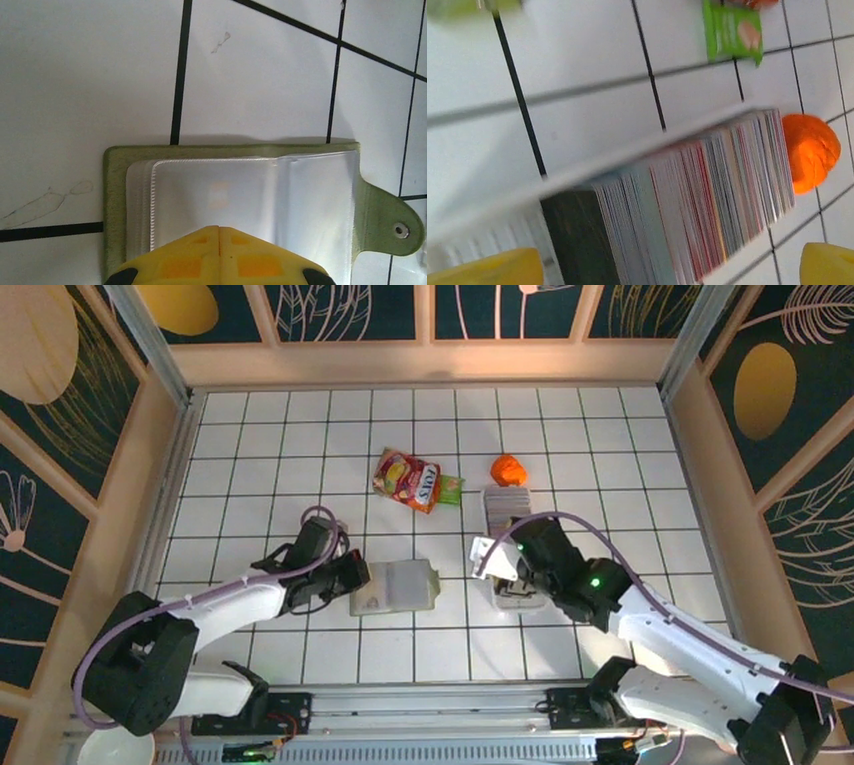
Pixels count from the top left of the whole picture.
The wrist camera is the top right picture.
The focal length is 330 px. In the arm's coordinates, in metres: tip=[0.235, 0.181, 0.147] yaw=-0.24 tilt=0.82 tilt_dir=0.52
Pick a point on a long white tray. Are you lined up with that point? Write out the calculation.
Long white tray: at (639, 145)
Spot straight below the gripper: (533, 212)
Gap right in the image: about 0.077 m
Gap up in the image: about 0.043 m
Image right, in the arm's axes = (cos(yaw), sin(yaw)) = (cos(-0.24), sin(-0.24)) = (0.971, -0.238)
Image up, in the arm's axes = (-sin(yaw), cos(yaw)) = (0.238, 0.971)
Move = gap right * image right + gap up * image up = 0.077 * (0.971, -0.238) + 0.043 * (0.238, 0.971) = (0.085, 0.023) m
New position = tip + move = (0.235, 0.181) + (0.085, 0.023) = (0.320, 0.204) m
Distance to move = sqrt(0.085^2 + 0.023^2) = 0.088 m
Lined up (within 0.02 m)? 0.088 >= 0.02, so no
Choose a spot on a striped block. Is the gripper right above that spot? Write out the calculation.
Striped block: at (687, 221)
Spot straight below the gripper: (533, 212)
Gap right in the image: about 0.075 m
Gap up in the image: about -0.007 m
Image right, in the arm's axes = (cos(yaw), sin(yaw)) = (cos(-0.24), sin(-0.24)) = (0.971, -0.238)
Image up, in the arm's axes = (-sin(yaw), cos(yaw)) = (0.238, 0.971)
Move = gap right * image right + gap up * image up = 0.075 * (0.971, -0.238) + (-0.007) * (0.238, 0.971) = (0.071, -0.025) m
New position = tip + move = (0.235, 0.181) + (0.071, -0.025) = (0.306, 0.156) m
Distance to move = sqrt(0.071^2 + (-0.025)^2) = 0.075 m
Lined up (within 0.02 m)? 0.075 >= 0.02, so no
